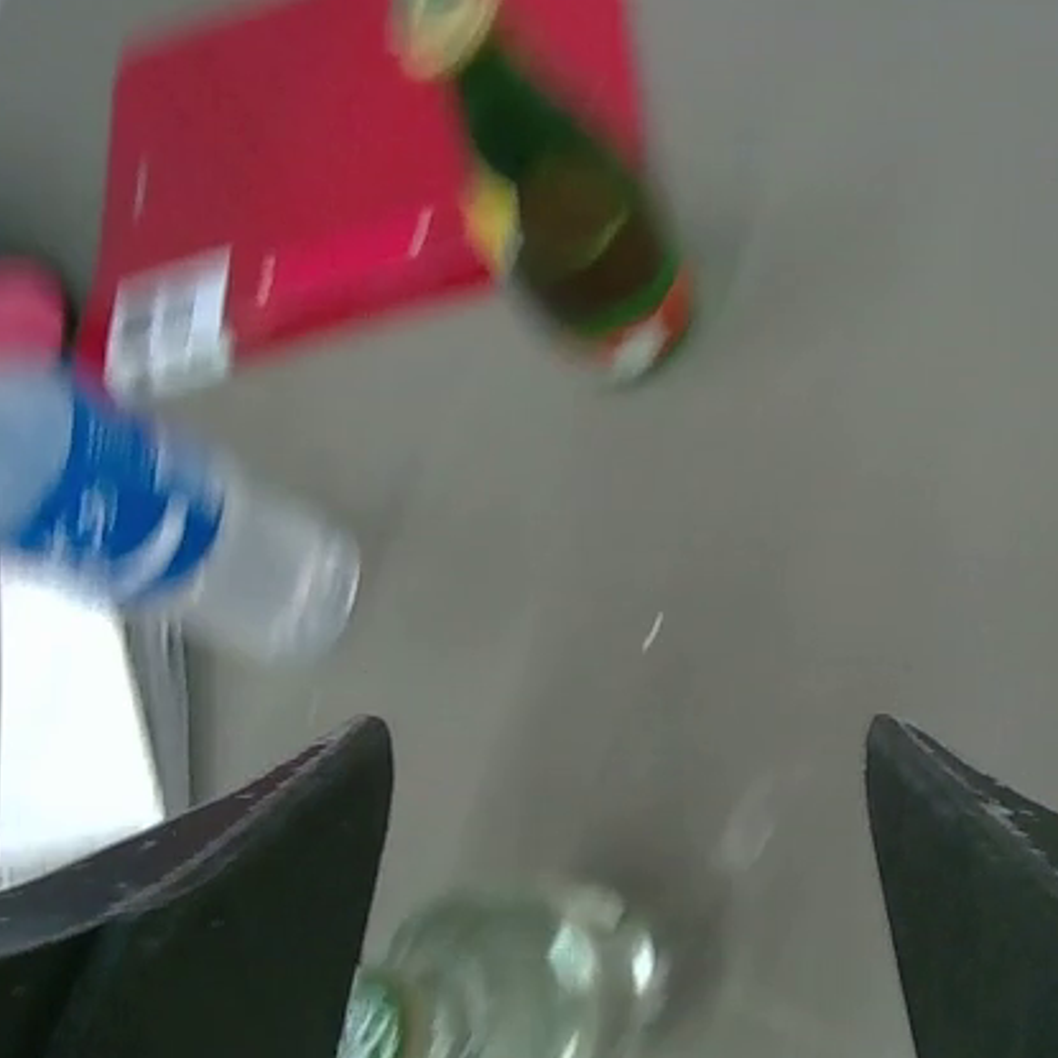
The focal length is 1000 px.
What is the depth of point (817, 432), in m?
0.406
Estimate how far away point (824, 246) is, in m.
0.429
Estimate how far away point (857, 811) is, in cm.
36.0
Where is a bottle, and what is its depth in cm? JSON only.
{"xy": [31, 470], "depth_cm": 29.3}
